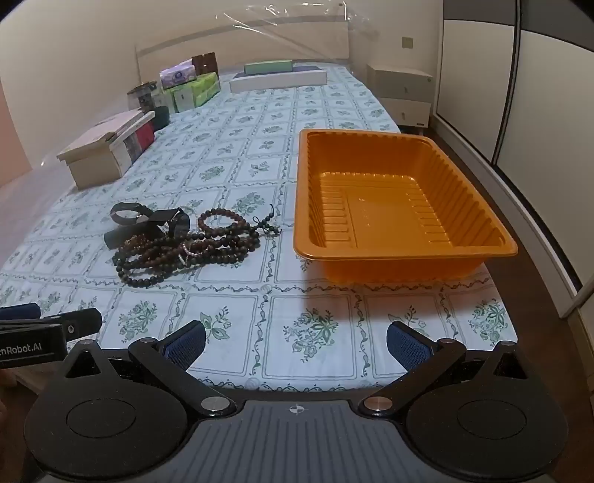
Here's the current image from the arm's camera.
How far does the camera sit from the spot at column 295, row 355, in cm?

21.5 centimeters

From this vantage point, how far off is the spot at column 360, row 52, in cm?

153.5 centimeters

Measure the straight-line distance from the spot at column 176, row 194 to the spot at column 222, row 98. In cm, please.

62.6 centimeters

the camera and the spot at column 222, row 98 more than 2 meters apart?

No

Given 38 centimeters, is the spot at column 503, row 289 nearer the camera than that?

No

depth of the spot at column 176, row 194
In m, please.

0.420 meters

